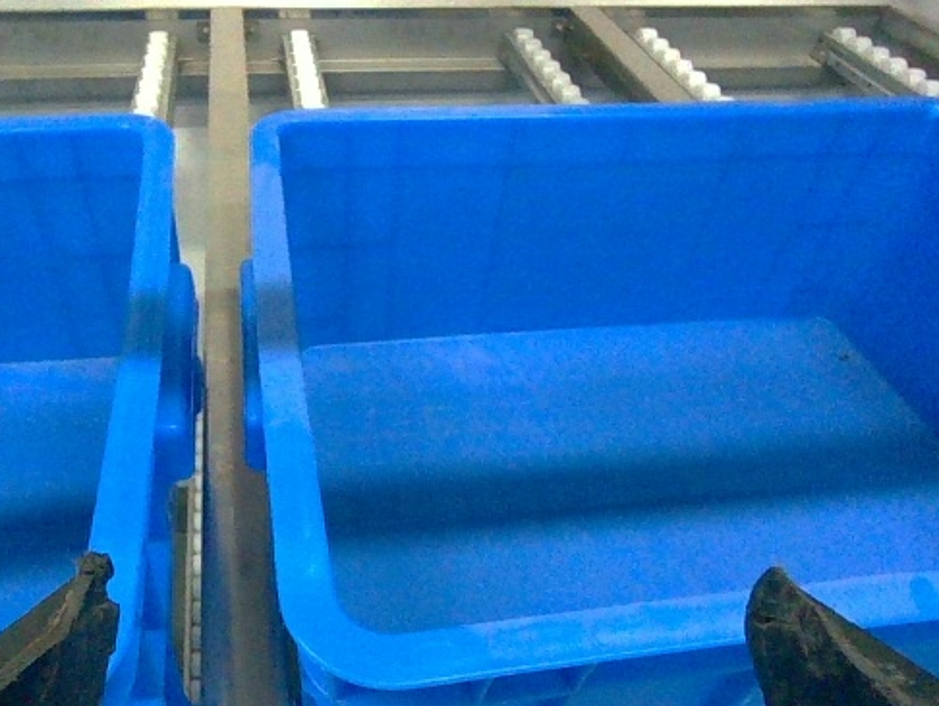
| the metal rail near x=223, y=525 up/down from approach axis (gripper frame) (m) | 0.18 down |
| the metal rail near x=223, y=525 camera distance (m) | 0.41 |
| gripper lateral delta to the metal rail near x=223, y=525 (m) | 0.09 to the left |
